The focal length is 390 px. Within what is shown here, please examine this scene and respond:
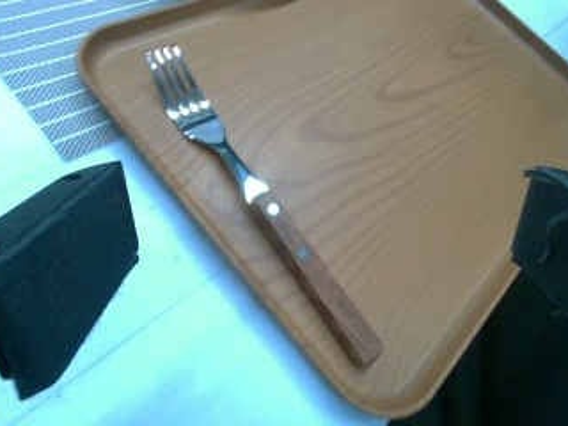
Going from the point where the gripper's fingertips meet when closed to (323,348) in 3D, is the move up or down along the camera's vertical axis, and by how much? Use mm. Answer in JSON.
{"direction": "down", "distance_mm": 70}

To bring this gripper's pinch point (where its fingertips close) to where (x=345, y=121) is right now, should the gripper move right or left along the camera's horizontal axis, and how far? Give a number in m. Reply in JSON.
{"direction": "right", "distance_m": 0.032}

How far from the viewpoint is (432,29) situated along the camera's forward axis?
333mm

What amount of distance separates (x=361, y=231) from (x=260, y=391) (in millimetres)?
101

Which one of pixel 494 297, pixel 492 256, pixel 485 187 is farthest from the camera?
pixel 485 187

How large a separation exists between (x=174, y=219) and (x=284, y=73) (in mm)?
128

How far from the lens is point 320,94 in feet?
0.85

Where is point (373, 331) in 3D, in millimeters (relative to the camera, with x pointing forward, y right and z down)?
(197, 46, 61)

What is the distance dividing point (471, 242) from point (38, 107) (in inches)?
10.25

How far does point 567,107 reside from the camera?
33.8 cm

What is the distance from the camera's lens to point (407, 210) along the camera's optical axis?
237mm

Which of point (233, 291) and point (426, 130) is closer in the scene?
point (233, 291)

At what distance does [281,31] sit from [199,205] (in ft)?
0.51

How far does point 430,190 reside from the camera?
24.9 centimetres

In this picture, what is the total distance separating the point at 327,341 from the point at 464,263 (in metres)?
0.10

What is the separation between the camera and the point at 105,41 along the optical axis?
0.23 m

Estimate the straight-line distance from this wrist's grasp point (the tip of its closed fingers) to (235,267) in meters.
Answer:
0.09

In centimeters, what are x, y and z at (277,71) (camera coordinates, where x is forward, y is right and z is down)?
(25.9, -0.4, -9.5)

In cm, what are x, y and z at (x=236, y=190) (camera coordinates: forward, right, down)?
(21.1, -2.5, -1.2)

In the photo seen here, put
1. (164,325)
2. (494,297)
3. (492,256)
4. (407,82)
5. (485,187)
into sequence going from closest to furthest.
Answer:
(164,325)
(494,297)
(492,256)
(485,187)
(407,82)

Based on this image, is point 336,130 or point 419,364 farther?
point 336,130

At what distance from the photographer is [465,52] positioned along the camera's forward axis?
0.33 m

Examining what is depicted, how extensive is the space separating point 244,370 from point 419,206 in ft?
0.47

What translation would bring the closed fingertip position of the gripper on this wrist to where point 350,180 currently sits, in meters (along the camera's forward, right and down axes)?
(0.128, 0.032, -0.016)

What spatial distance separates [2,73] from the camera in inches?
8.16

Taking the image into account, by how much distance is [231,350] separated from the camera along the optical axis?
177mm

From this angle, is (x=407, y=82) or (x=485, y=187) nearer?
(x=485, y=187)
